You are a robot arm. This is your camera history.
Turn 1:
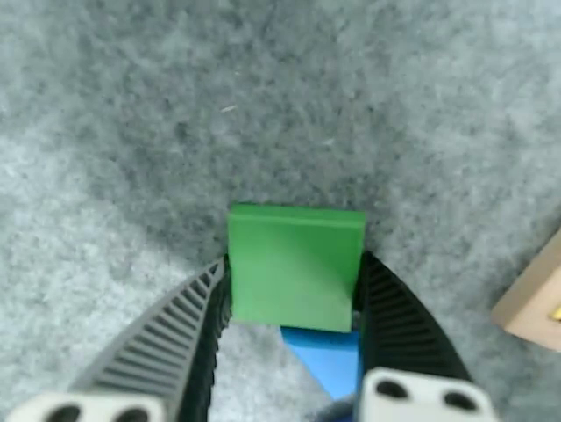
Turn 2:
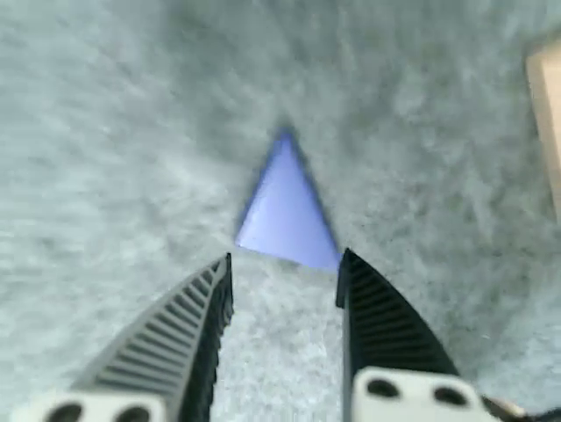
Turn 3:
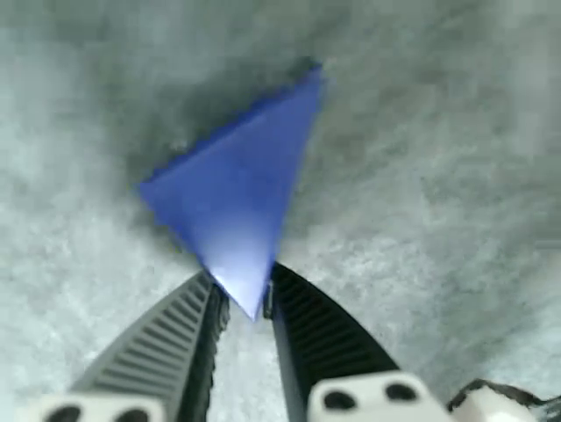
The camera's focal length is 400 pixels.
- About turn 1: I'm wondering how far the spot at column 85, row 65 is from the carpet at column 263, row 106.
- ~4.7 cm.
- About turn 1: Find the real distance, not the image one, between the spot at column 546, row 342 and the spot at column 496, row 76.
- ~8.8 cm.
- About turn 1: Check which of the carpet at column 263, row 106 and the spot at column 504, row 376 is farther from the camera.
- The spot at column 504, row 376.
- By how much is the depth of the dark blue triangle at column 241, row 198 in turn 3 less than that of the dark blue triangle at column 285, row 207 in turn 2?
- 4.6 cm.
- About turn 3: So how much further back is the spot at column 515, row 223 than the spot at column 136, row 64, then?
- ~5.2 cm.
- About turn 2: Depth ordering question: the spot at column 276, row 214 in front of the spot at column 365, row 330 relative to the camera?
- No.
